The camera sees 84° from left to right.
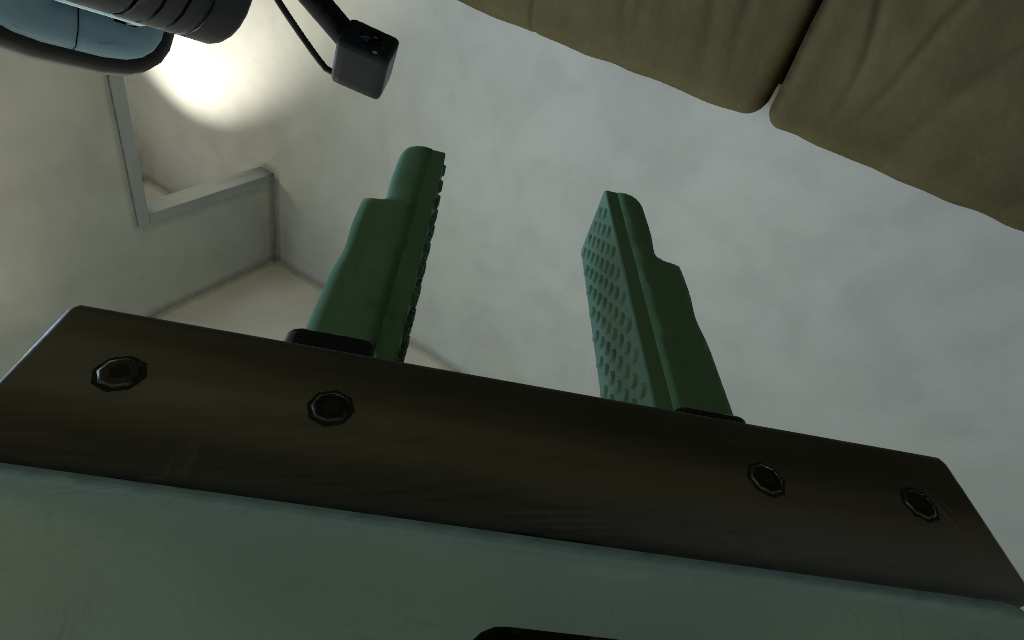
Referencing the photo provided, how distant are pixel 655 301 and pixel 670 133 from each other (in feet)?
6.04

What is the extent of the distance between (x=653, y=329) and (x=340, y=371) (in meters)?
0.06

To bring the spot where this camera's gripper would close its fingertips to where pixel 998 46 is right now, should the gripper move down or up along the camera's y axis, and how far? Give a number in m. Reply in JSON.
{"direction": "up", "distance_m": 0.526}

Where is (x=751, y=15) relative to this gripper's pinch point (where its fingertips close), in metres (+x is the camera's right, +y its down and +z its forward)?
(0.571, -0.698, 1.207)

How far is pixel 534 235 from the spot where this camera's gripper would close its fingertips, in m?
2.10

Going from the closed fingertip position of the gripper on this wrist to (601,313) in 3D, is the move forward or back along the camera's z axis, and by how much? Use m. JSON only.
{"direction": "back", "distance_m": 0.022}

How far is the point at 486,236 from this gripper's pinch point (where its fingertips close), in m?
2.22

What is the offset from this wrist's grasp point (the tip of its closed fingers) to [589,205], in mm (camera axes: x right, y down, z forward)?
(278, -383, 1897)

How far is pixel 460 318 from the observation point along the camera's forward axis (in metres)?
2.64

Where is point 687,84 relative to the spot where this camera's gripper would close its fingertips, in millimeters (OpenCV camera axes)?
(469, -601, 1371)

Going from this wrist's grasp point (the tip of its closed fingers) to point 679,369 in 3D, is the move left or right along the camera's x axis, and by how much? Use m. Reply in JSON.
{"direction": "right", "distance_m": 0.027}

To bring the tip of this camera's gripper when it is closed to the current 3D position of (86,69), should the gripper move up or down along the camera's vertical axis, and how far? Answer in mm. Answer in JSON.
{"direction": "up", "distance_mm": 114}

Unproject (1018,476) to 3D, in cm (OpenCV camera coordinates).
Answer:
(155.8, 48.1, 174.4)

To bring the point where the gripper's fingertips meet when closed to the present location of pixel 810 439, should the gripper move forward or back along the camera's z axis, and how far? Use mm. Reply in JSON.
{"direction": "back", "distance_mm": 76}

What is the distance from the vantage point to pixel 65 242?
2122 millimetres

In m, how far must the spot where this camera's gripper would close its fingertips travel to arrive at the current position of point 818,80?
1.52

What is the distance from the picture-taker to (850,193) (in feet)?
5.32

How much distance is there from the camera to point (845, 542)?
0.06 meters

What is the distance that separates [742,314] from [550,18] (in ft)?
3.71

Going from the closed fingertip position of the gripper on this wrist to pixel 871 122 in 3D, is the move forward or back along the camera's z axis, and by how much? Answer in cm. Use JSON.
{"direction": "forward", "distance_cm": 119.3}
